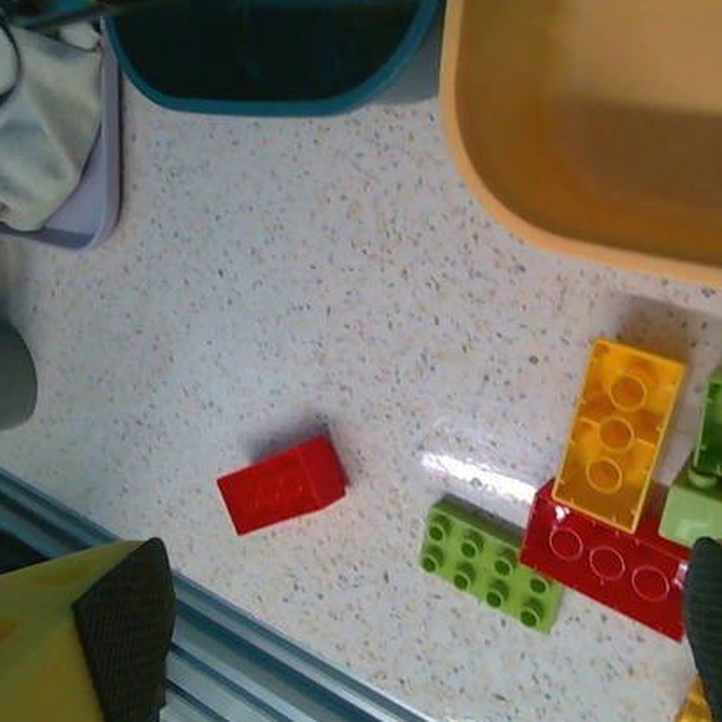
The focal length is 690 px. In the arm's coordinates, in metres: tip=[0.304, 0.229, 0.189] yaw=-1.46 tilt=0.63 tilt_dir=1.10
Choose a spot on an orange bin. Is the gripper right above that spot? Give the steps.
Orange bin: at (657, 108)
Where the gripper would land: (672, 366)
Gap right in the image ≈ -0.010 m
Gap up in the image ≈ 0.087 m
Image right, in the arm's axes = (cos(yaw), sin(yaw)) = (cos(-1.46), sin(-1.46)) = (0.111, -0.994)
Image up, in the arm's axes = (-sin(yaw), cos(yaw)) = (0.994, 0.111)
Move = gap right * image right + gap up * image up = -0.010 * (0.111, -0.994) + 0.087 * (0.994, 0.111) = (0.085, 0.020) m
New position = tip + move = (0.304, 0.229) + (0.085, 0.020) = (0.389, 0.249) m
Length of the move = sqrt(0.085^2 + 0.020^2) = 0.087 m
Lined up (within 0.02 m)? 0.087 >= 0.02, so no
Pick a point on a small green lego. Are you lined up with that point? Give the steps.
Small green lego: at (708, 505)
Where the gripper would land: (672, 366)
Gap right in the image ≈ 0.014 m
Gap up in the image ≈ -0.042 m
Image right, in the arm's axes = (cos(yaw), sin(yaw)) = (cos(-1.46), sin(-1.46)) = (0.111, -0.994)
Image up, in the arm's axes = (-sin(yaw), cos(yaw)) = (0.994, 0.111)
Move = gap right * image right + gap up * image up = 0.014 * (0.111, -0.994) + (-0.042) * (0.994, 0.111) = (-0.040, -0.019) m
New position = tip + move = (0.304, 0.229) + (-0.040, -0.019) = (0.264, 0.210) m
Length of the move = sqrt((-0.040)^2 + (-0.019)^2) = 0.044 m
Lined up (within 0.02 m)? 0.044 >= 0.02, so no
